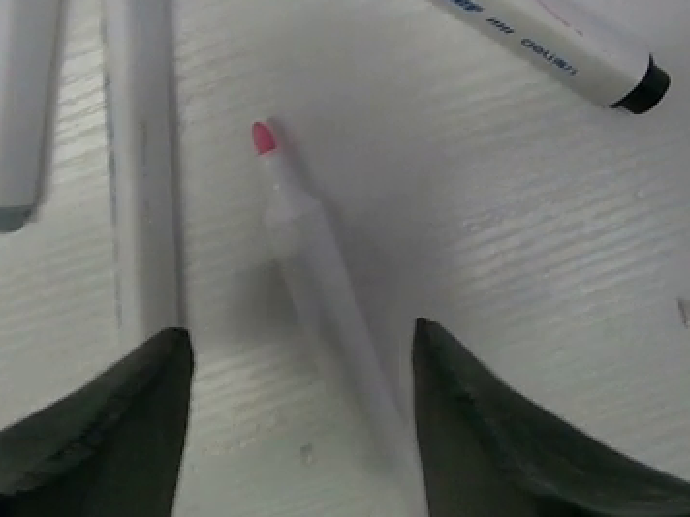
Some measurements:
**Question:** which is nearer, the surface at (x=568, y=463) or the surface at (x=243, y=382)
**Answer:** surface at (x=568, y=463)

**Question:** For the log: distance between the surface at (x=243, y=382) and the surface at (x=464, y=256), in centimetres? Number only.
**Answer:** 5.8

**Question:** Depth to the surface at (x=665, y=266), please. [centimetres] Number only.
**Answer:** 17.0

